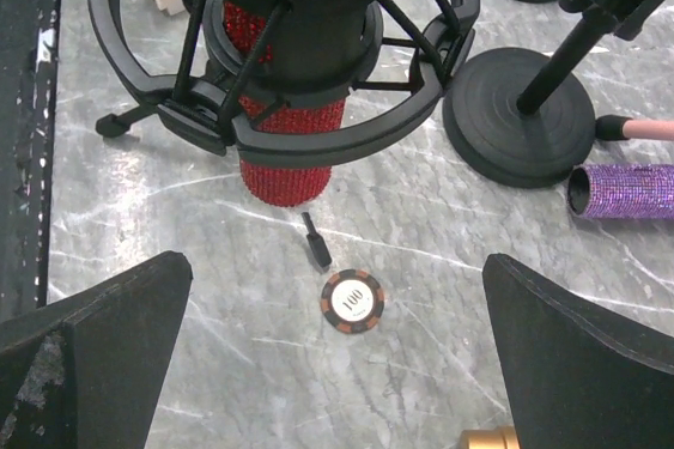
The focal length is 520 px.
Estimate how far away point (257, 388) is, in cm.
30.4
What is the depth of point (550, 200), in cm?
37.3
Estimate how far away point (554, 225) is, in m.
0.36
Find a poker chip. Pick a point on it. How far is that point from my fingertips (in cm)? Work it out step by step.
Where the fingertips would meet: at (331, 267), depth: about 14.9 cm
Poker chip: at (351, 293), depth: about 32.9 cm
Forward = object depth - fingertip depth = 32.9 - 14.9 = 18.0 cm
Right of the fingertips: about 0.5 cm
Down from the fingertips: about 3.9 cm
Distance = sqrt(forward^2 + right^2 + down^2) = sqrt(18.0^2 + 0.5^2 + 3.9^2) = 18.4 cm
